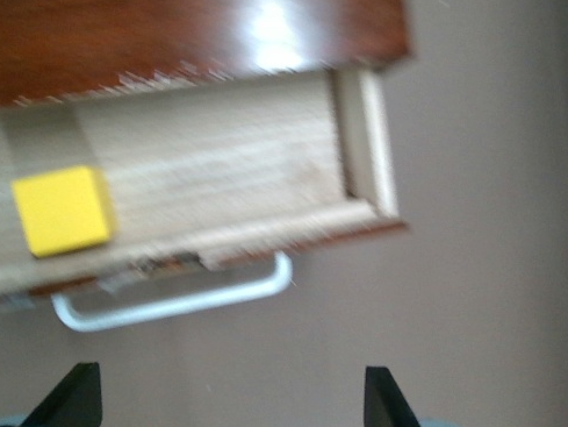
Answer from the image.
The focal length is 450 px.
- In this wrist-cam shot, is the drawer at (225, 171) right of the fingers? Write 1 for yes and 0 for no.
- 0
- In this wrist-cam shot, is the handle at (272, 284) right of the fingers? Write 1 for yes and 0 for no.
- 1
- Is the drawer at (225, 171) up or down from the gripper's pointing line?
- up
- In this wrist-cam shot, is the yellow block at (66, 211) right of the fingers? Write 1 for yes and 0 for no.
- 0
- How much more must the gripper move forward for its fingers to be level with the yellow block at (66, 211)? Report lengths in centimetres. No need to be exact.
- about 14cm
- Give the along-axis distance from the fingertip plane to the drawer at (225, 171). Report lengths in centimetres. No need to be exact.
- about 20cm
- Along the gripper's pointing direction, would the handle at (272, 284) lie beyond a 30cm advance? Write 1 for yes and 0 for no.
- 0
